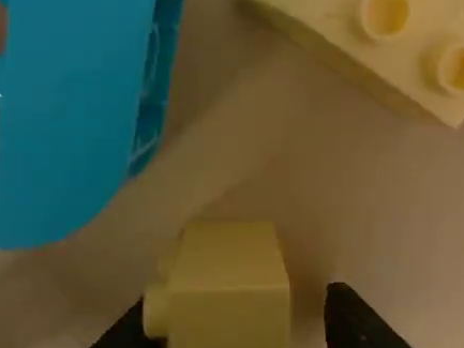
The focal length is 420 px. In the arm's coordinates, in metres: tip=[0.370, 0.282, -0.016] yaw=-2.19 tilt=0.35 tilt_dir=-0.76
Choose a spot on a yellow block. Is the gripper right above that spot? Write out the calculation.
Yellow block: at (228, 324)
Where the gripper would land: (249, 308)
Gap right in the picture ≈ -0.005 m
Gap up in the picture ≈ 0.012 m (measured in the arm's xy plane; from this camera angle, the point appears below the landing spot)
Picture right, in the arm's axes = (cos(yaw), sin(yaw)) = (cos(-2.19), sin(-2.19)) = (-0.580, -0.814)
Picture up, in the arm's axes = (-sin(yaw), cos(yaw)) = (0.814, -0.580)
Move = gap right × picture right + gap up × picture up = -0.005 × (-0.580, -0.814) + 0.012 × (0.814, -0.580) = (0.013, -0.003) m
New position = tip + move = (0.370, 0.282) + (0.013, -0.003) = (0.383, 0.279) m
Distance to move = √(0.013² + (-0.003)²) = 0.013 m
Lined up (within 0.02 m)? 0.013 < 0.02, so yes
